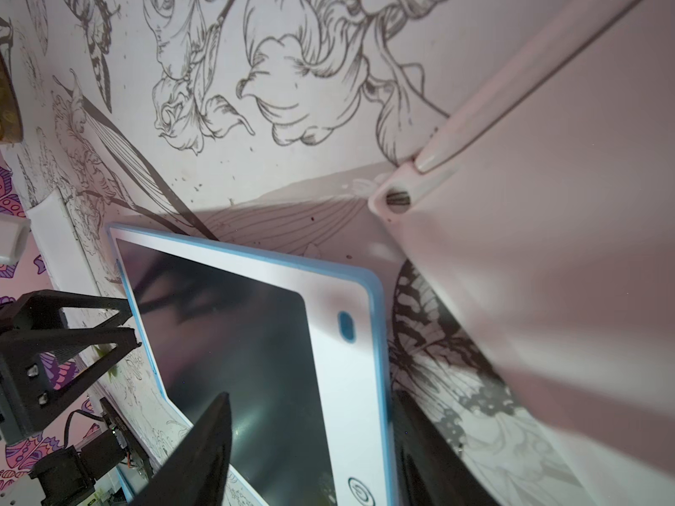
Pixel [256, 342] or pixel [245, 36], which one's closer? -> pixel [245, 36]
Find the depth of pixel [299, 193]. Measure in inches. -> 4.6 inches
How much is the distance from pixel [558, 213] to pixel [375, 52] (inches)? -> 2.5 inches
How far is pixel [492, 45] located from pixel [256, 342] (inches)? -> 5.0 inches
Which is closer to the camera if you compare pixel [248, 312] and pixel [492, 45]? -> pixel [492, 45]
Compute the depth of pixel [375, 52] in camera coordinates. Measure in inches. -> 3.3 inches
